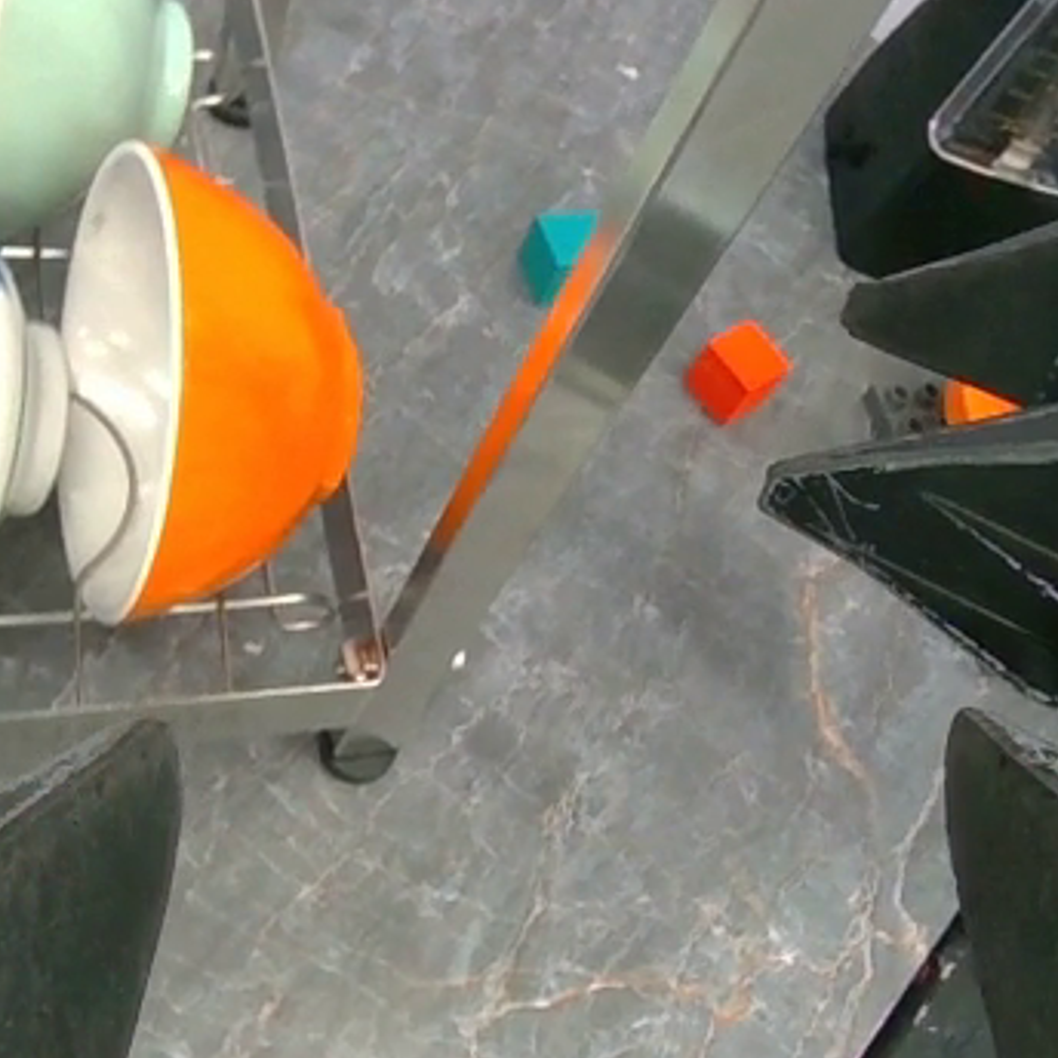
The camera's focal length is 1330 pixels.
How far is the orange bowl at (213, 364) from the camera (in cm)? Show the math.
True span: about 9.5 cm
Edges: (207, 594), (215, 182)
Apparent span = sqrt((215 - 207)^2 + (594 - 182)^2) = 412 px
Distance = focal length * true span / apparent span = 1330 * 9.5 / 412 = 30.7 cm
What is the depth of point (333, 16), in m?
0.55
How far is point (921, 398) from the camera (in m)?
0.55
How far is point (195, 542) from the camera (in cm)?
30.0
